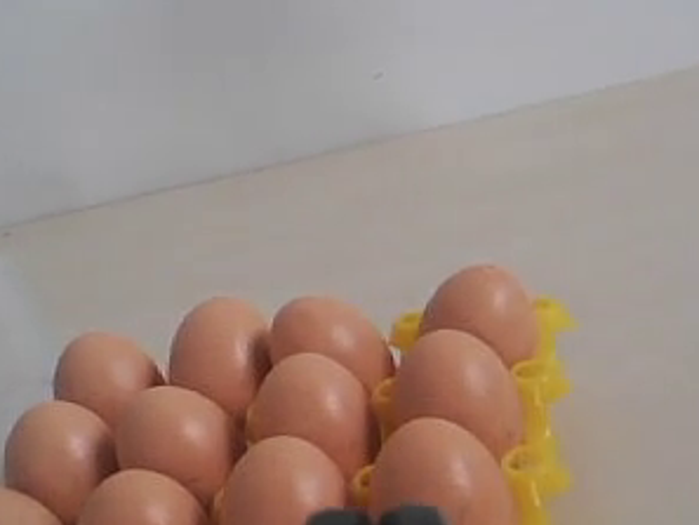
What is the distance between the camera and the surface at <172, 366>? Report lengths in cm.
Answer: Roughly 44.3 centimetres.
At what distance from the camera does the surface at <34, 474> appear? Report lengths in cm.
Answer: It's 40.1 centimetres away.
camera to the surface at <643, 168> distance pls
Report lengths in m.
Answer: The depth is 0.592 metres.
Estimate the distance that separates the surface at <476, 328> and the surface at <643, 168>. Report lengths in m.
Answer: Roughly 0.232 metres in a straight line.
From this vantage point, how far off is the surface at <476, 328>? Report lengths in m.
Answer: Maybe 0.398 metres.
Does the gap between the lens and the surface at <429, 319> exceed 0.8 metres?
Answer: No
